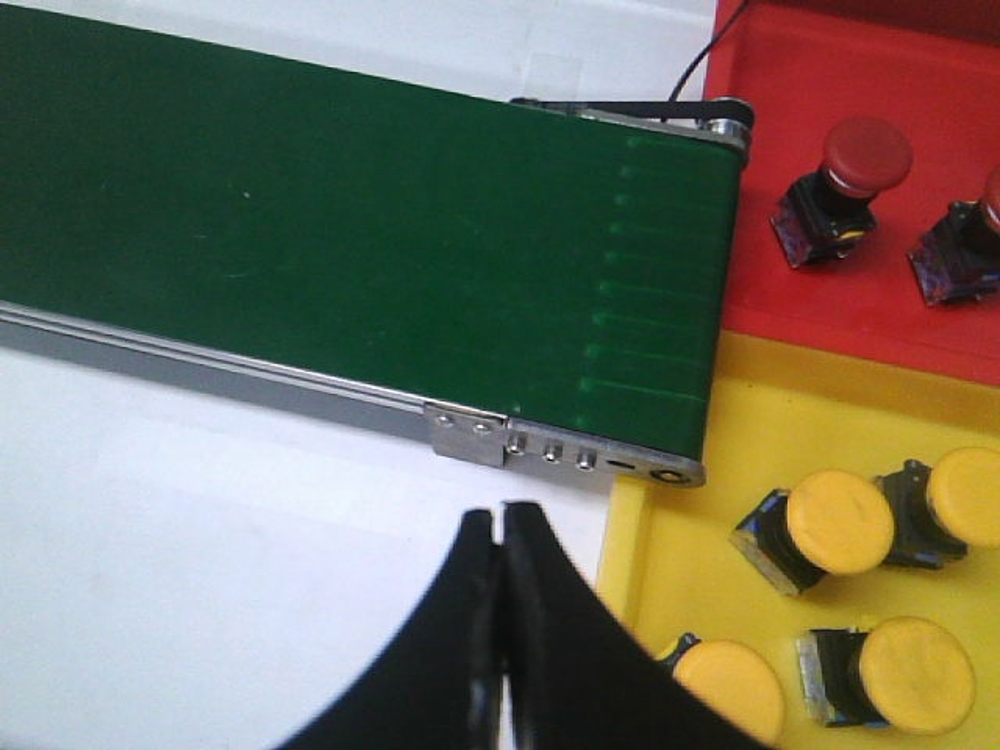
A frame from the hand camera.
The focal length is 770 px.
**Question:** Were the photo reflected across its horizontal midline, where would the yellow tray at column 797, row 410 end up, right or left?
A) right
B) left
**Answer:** A

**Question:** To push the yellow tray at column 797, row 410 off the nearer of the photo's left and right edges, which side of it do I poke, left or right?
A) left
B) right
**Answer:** A

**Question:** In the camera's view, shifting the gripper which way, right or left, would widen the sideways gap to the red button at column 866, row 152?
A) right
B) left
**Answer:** B

